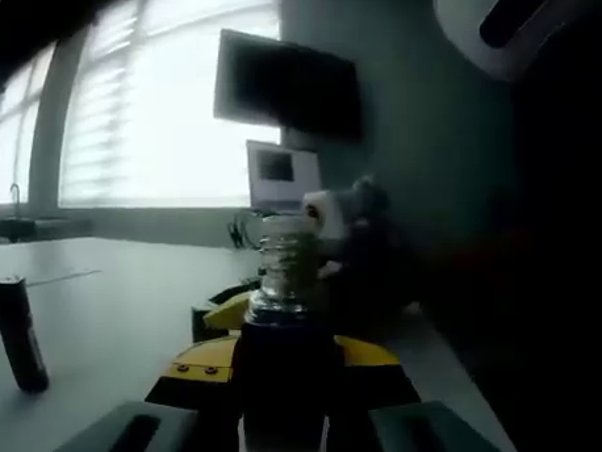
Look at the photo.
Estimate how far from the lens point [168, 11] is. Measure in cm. 136.6 centimeters.
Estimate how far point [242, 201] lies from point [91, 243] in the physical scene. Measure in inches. 28.8 inches.
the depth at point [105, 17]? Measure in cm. 148.2 centimeters.
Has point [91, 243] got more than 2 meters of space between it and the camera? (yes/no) No.
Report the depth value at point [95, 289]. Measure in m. 0.354 meters.
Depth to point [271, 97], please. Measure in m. 0.947 meters.
